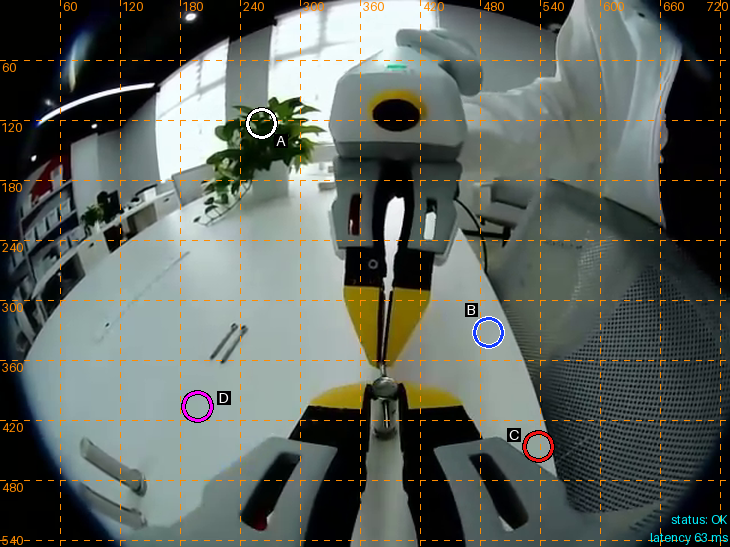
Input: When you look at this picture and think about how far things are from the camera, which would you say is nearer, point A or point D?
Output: point D
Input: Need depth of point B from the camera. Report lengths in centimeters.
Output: 23
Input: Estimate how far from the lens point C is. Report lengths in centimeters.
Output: 12
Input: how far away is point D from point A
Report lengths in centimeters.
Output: 81
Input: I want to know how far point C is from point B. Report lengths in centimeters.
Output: 13
